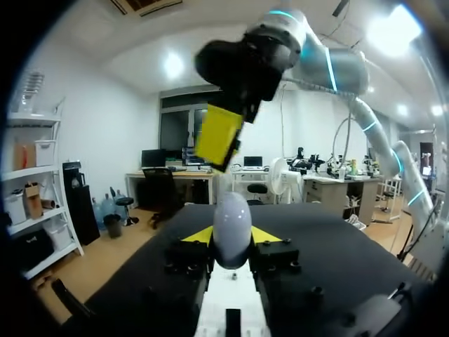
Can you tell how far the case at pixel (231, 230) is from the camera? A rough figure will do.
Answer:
9 cm
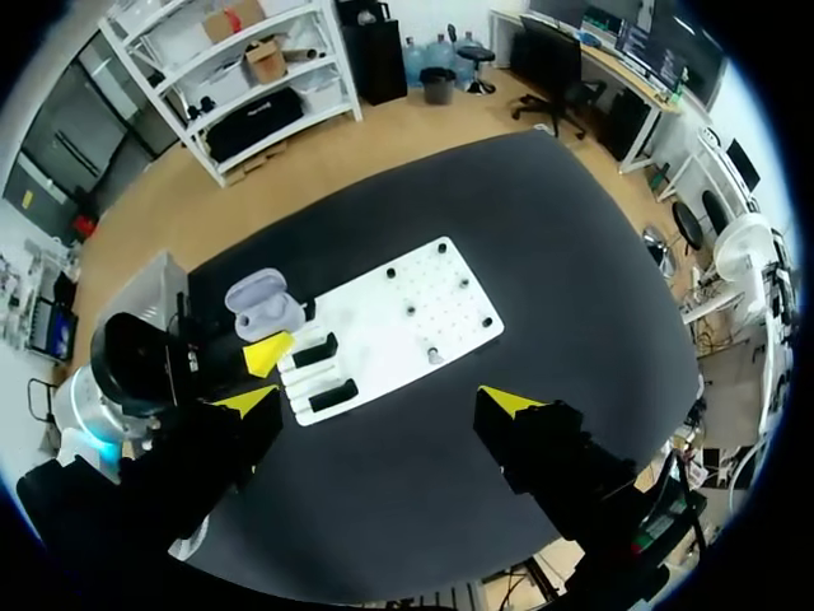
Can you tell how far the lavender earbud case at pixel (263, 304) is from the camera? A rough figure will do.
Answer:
18 cm
